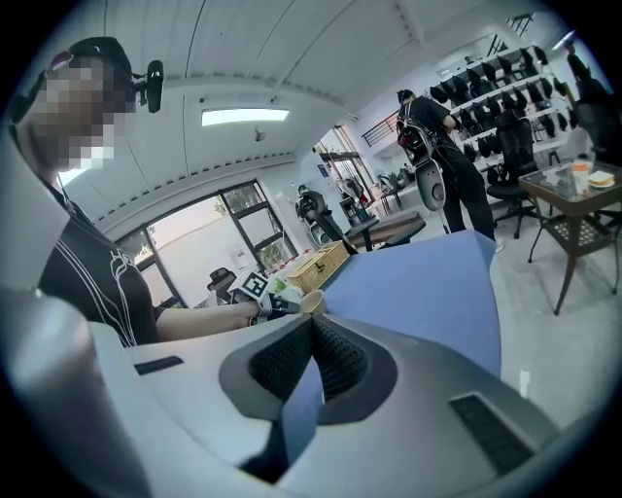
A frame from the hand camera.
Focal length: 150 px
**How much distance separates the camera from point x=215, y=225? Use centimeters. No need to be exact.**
The distance between the lens and point x=215, y=225 is 278 centimeters.

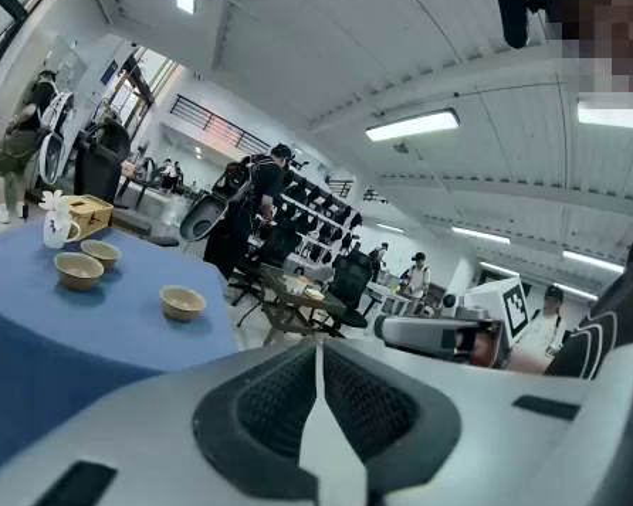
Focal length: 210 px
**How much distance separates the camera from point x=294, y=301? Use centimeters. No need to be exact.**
The distance between the lens and point x=294, y=301 is 151 centimeters.

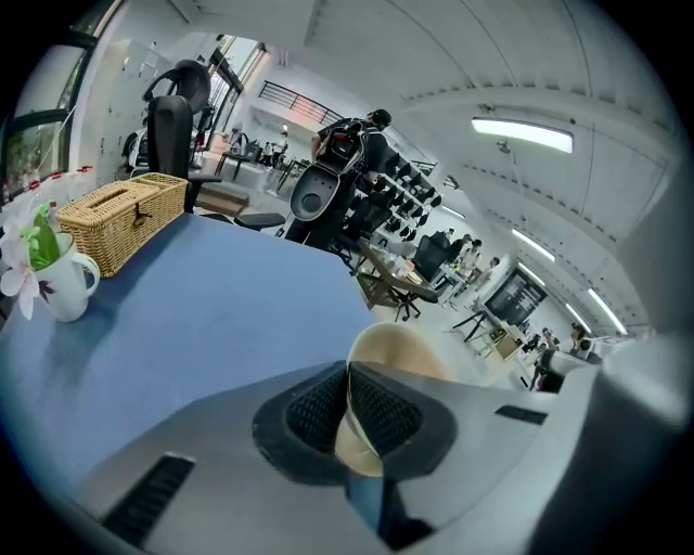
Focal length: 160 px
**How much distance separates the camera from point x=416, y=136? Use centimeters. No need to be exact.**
The distance between the lens and point x=416, y=136 is 250 centimeters.

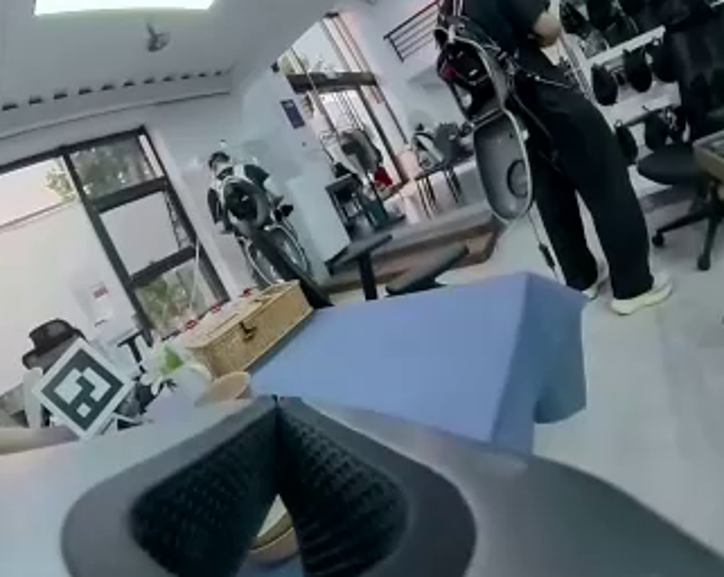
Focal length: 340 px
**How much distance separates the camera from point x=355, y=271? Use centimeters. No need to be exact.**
The distance between the lens and point x=355, y=271 is 369 centimeters.

